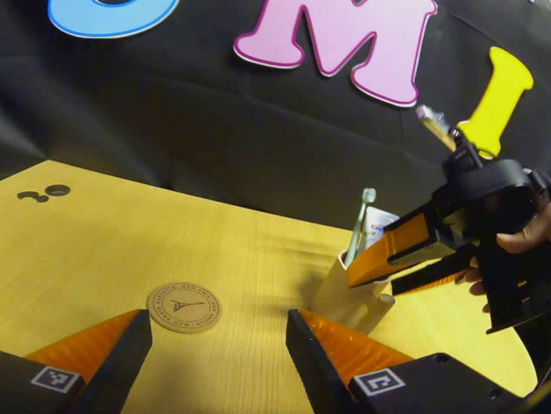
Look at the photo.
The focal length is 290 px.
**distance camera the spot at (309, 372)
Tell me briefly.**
Looks like 11 cm.

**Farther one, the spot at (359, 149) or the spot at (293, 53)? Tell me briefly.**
The spot at (359, 149) is the farther one.

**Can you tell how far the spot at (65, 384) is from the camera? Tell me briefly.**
The camera is 5 cm from the spot at (65, 384).

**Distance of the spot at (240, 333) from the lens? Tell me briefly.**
The camera is 29 cm from the spot at (240, 333).

